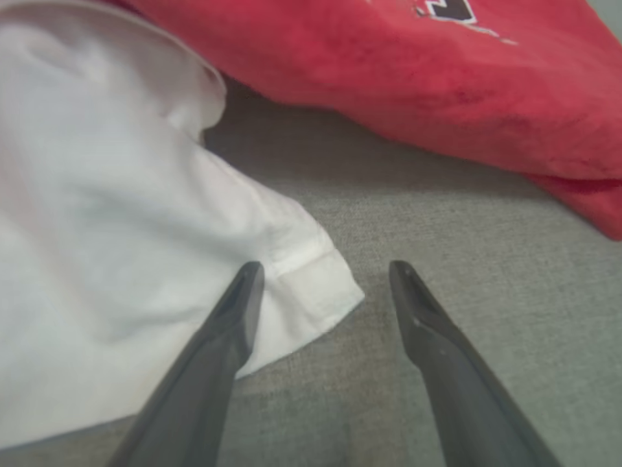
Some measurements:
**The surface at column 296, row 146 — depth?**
4.9 in

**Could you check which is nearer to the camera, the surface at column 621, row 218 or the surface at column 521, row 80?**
the surface at column 521, row 80

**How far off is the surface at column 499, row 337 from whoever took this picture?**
4.0 in

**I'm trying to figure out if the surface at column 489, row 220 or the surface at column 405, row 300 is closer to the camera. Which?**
the surface at column 405, row 300

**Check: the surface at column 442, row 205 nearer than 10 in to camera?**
yep

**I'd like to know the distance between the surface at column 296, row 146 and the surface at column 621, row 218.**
5.4 in

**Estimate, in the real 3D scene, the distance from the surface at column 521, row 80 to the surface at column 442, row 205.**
1.9 in

